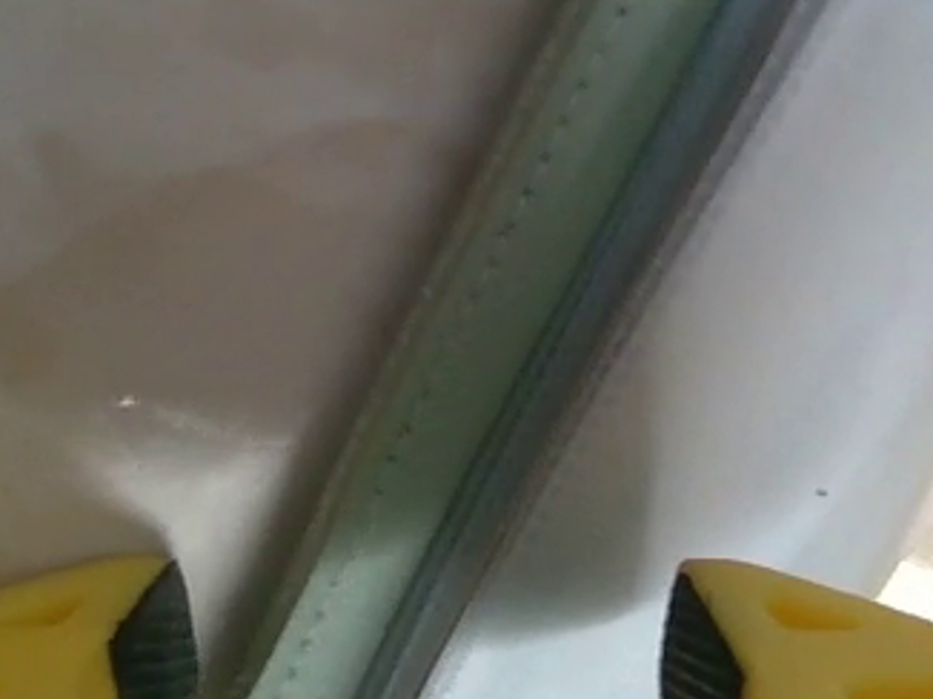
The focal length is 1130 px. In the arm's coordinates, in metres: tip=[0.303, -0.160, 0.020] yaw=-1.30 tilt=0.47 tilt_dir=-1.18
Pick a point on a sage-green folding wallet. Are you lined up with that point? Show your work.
Sage-green folding wallet: pixel (579, 176)
Going straight down, the gripper lands at: (384, 551)
Offset right in the picture ~ 0.018 m
Offset up in the picture ~ 0.034 m
Picture right, in the arm's axes = (cos(yaw), sin(yaw)) = (cos(-1.30), sin(-1.30)) = (0.267, -0.964)
Picture up, in the arm's axes = (-sin(yaw), cos(yaw)) = (0.964, 0.267)
Move = offset right * picture right + offset up * picture up = 0.018 * (0.267, -0.964) + 0.034 * (0.964, 0.267) = (0.038, -0.008) m
Target = tip + move = (0.303, -0.160) + (0.038, -0.008) = (0.341, -0.168) m
Distance to move = sqrt(0.038**2 + (-0.008)**2) = 0.039 m
Lined up (within 0.02 m)? 0.039 >= 0.02, so no
